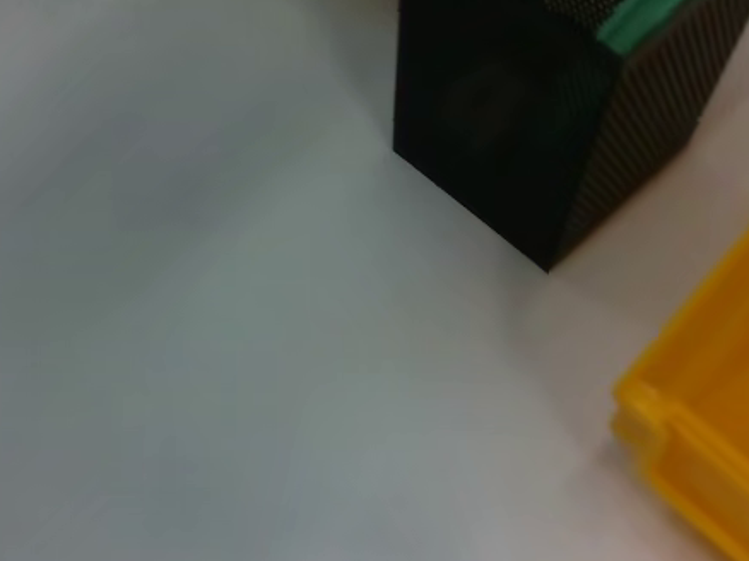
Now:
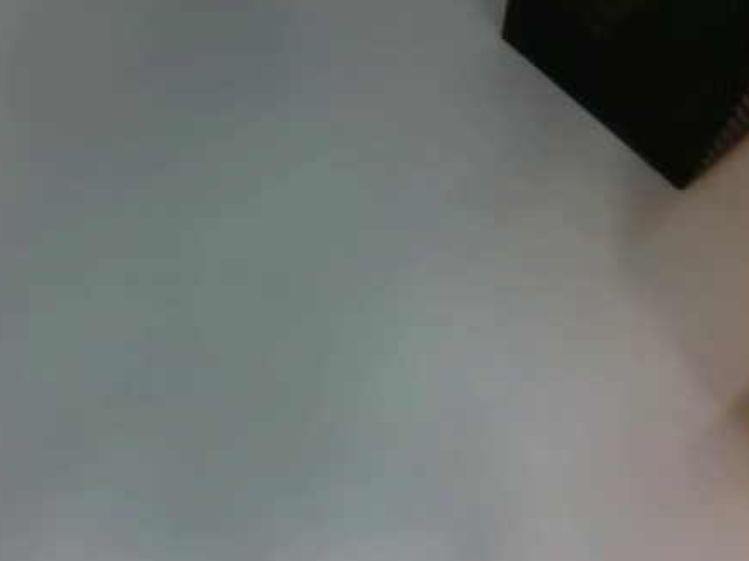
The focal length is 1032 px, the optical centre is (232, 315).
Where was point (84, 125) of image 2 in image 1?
[33, 231]
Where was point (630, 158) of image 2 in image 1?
[504, 248]
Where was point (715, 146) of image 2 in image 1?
[568, 233]
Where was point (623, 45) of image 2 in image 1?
[485, 151]
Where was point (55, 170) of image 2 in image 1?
[6, 270]
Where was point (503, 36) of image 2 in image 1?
[394, 149]
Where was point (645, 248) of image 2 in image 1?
[521, 324]
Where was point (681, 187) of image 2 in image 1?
[548, 271]
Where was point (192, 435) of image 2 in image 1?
[128, 499]
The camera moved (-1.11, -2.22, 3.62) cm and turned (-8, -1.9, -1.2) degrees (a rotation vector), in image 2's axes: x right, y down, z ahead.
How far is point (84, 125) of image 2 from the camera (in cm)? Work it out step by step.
Match in image 1: (33, 231)
Lens distortion: small
Corrected for the turn = (33, 231) rotated by (8, 1.9, 1.2) degrees = (68, 80)
Parallax in y = 80 - 125 = -45 px
Pixels from centre = 80 - 315 = -235 px
Depth = (focal length · move down - pixels from centre · move ahead) / parallax = (1032 · (-2.22) - (-235) · 3.62) / (-45) = (-2291.04 - (-850.7)) / (-45) = -1440.34 / (-45) = 32.0 cm
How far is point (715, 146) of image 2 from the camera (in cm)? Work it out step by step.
Match in image 1: (568, 233)
Lens distortion: small
Corrected for the turn = (568, 233) rotated by (8, 1.9, 1.2) degrees = (617, 91)
Parallax in x = 617 - 715 = -98 px
Pixels from centre = 617 - 232 = 385 px
Depth = (focal length · move right - pixels from centre · move ahead) / parallax = (1032 · (-1.11) - 385 · 3.62) / (-98) = (-1145.52 - 1393.7) / (-98) = -2539.22 / (-98) = 25.9 cm
